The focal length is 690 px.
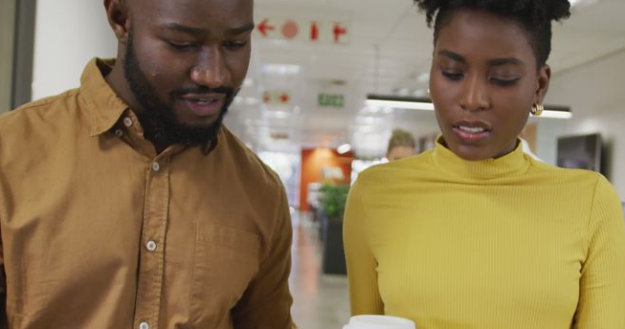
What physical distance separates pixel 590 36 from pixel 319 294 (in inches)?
165

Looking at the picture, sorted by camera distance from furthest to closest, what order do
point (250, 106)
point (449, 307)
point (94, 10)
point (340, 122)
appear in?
point (340, 122) > point (250, 106) > point (94, 10) > point (449, 307)

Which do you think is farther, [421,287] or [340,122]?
[340,122]

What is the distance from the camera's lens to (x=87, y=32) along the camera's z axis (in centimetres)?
386

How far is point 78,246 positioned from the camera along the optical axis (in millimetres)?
1045

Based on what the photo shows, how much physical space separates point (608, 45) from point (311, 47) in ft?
11.3

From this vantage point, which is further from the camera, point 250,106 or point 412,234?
point 250,106

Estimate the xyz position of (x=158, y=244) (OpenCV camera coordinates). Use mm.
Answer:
(-233, 123, 1086)

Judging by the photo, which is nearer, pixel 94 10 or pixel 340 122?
pixel 94 10

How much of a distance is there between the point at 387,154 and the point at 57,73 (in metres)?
3.12

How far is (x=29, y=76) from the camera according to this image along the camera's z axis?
2.98m

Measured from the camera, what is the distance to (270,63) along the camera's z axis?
389 inches

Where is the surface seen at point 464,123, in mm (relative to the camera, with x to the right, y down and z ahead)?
(248, -67, 1108)

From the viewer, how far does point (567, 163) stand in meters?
8.51

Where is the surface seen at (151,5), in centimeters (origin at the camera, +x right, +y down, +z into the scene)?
(-23, -23, 105)

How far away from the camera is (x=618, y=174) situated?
7426mm

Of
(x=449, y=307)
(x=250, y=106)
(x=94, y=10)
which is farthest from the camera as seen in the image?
(x=250, y=106)

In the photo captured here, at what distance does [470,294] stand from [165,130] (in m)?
0.54

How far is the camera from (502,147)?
115 centimetres

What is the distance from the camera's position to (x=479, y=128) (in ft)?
3.62

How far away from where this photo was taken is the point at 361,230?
1.18 m

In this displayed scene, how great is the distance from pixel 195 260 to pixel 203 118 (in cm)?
22

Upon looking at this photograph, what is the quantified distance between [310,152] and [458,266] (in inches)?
1217
